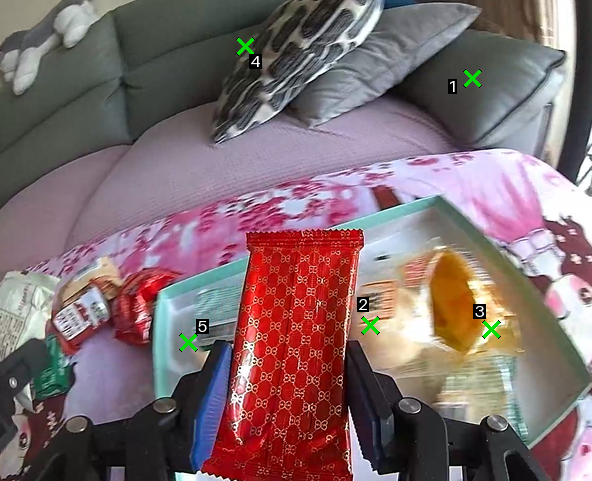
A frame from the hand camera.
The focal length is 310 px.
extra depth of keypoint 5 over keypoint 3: 8.1 centimeters.
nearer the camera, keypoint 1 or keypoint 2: Keypoint 2.
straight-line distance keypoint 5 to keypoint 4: 54.4 centimeters.
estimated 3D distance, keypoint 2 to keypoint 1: 46.9 centimeters.
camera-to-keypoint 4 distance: 51.0 centimeters.
